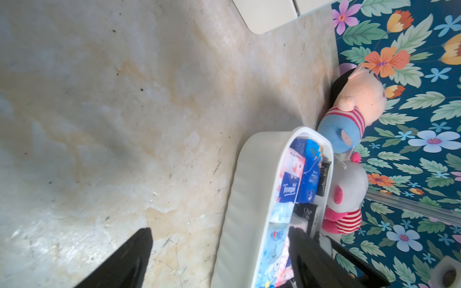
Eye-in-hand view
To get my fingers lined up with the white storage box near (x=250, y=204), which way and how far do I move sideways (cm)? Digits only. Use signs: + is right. +2.6
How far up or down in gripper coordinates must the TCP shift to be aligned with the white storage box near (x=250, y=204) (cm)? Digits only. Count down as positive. +3.2
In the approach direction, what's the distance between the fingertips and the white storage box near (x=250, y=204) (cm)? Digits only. 5.4
